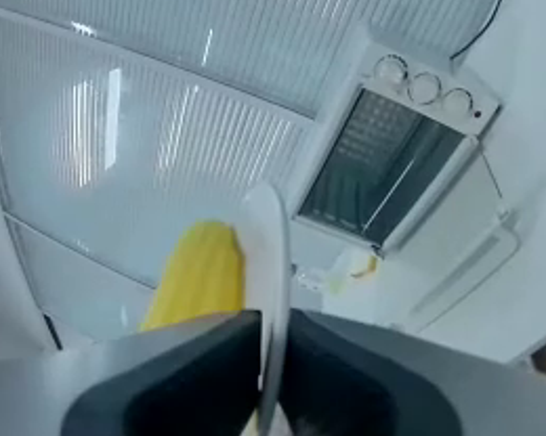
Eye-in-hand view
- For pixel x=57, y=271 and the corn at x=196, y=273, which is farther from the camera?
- pixel x=57, y=271
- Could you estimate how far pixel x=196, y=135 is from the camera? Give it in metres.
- 0.903 m
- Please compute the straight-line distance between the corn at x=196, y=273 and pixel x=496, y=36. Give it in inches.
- 28.8 in
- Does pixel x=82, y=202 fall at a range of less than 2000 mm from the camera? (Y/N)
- Y
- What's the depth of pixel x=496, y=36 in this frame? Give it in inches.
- 20.0 in
